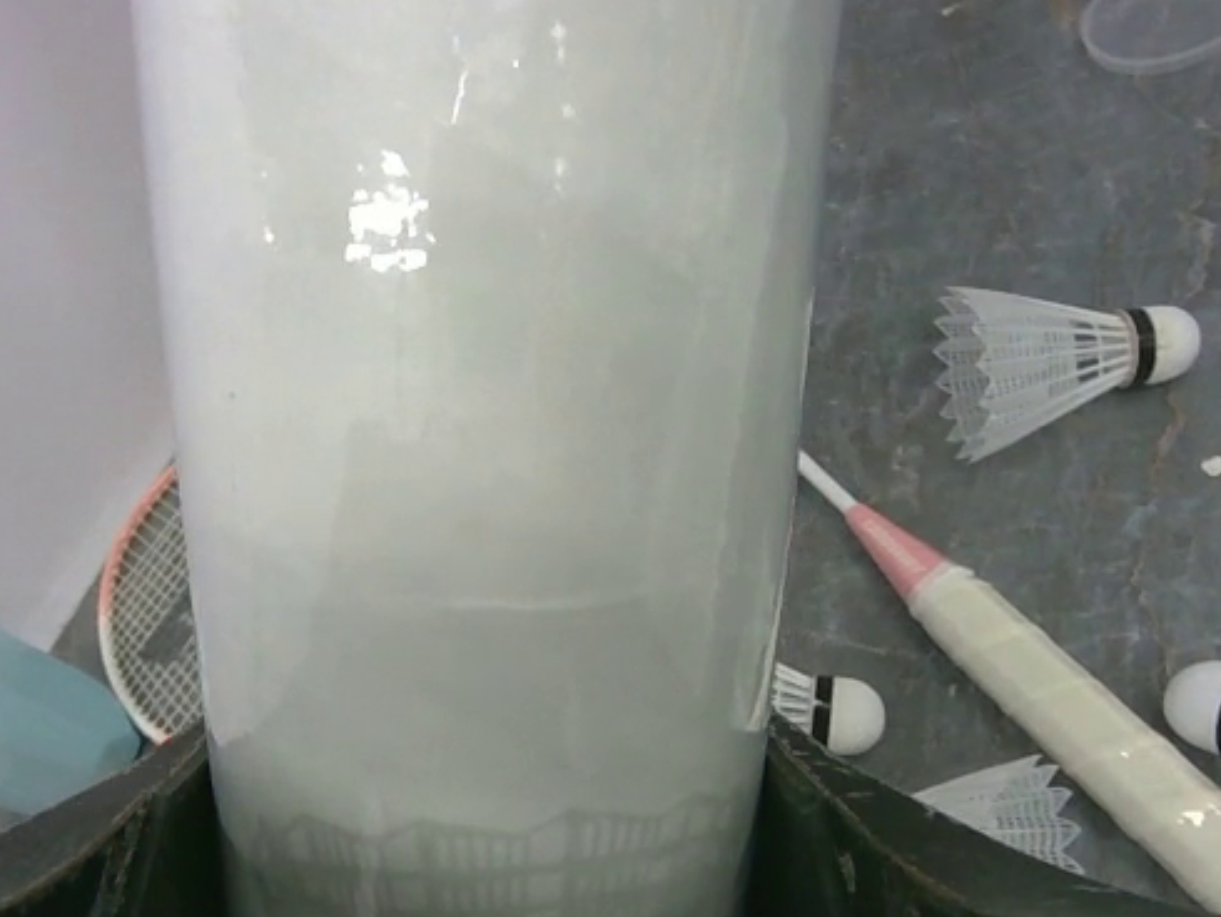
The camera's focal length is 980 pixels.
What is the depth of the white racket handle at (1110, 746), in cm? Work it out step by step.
Real size ≈ 2.5 cm
Edge pixels: (1077, 782), (1137, 718)
Apparent size = √((1137 − 1077)² + (782 − 718)²) = 88 px
Depth = focal length × real size ÷ apparent size = 980 × 2.5 ÷ 88 = 27.8 cm
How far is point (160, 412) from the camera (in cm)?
66.3
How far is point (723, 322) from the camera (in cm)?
8.5
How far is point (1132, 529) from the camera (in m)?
0.325
